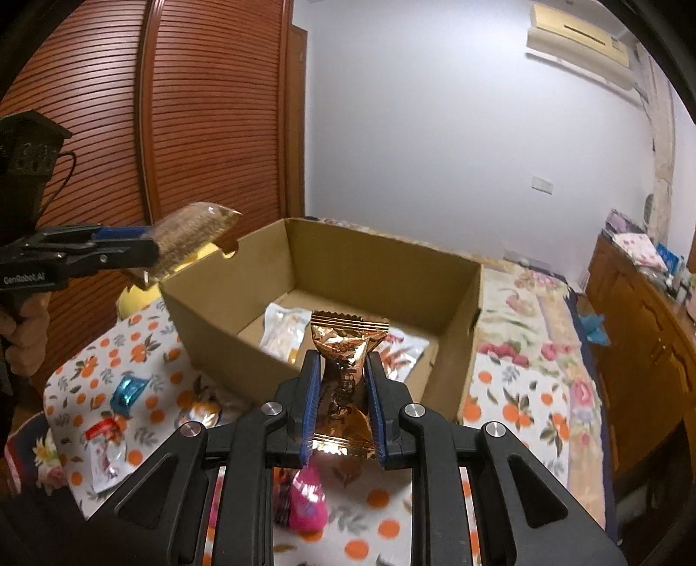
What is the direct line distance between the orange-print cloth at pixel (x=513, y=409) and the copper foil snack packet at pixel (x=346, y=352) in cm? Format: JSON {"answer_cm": 27.0}
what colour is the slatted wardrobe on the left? reddish brown
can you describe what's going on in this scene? a gripper is holding a shiny wrapped packet in front of an open cardboard box, which already has a couple of packets in it. more small packets lie around on a patterned cloth, and another gripper on the left is holding a clear bag of something brown. behind it all is a room with a pale wall, an air conditioner and wooden furniture.
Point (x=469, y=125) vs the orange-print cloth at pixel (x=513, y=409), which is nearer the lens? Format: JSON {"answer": "orange-print cloth at pixel (x=513, y=409)"}
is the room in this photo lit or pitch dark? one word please lit
